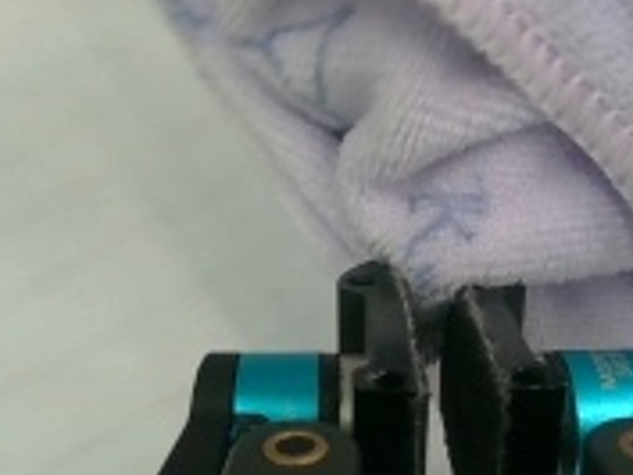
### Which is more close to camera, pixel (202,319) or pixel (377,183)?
Pixel (377,183).

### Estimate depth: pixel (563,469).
Around 78 mm.

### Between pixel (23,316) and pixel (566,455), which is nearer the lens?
Pixel (566,455).

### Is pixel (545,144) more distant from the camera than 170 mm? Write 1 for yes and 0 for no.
0

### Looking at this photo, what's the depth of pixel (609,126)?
Around 89 mm.

